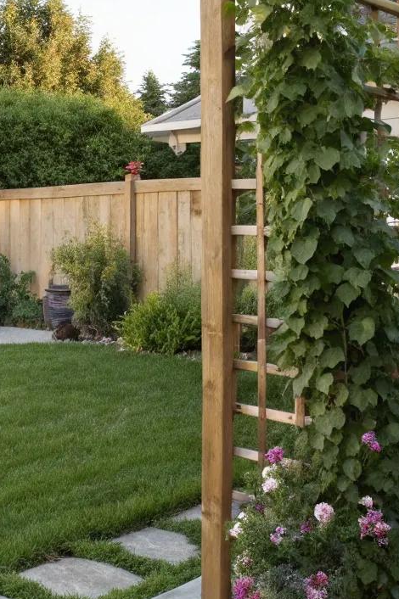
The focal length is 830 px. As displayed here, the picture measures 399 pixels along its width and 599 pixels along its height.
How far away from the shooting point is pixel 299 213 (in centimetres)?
231

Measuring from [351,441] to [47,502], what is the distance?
1.62 m

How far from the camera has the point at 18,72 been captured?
19.1 metres

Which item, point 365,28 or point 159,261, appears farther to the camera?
point 159,261

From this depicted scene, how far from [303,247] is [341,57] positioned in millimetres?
546

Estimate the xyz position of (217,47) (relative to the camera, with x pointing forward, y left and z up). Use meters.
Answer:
(2.49, -0.05, 0.76)

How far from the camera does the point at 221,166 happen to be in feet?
8.36

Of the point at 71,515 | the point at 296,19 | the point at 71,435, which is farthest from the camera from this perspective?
the point at 71,435

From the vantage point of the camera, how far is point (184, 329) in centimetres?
718

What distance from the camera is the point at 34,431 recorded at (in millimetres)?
4667

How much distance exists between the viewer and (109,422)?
490 centimetres

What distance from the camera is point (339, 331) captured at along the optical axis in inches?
95.4

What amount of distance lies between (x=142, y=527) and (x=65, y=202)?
19.5ft

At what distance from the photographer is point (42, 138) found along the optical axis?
12900mm

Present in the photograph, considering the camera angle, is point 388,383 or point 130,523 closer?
point 388,383

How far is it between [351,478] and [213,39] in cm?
136

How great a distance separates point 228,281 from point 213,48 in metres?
0.71

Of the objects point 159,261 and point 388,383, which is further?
point 159,261

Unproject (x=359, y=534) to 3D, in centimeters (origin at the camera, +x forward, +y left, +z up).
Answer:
(241, -45, -66)

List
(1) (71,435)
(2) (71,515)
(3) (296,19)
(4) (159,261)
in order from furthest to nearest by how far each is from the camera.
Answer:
1. (4) (159,261)
2. (1) (71,435)
3. (2) (71,515)
4. (3) (296,19)

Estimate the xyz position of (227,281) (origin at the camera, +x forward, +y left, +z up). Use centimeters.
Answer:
(257, -8, 6)

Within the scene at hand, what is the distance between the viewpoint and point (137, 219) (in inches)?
325

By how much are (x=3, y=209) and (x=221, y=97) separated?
294 inches
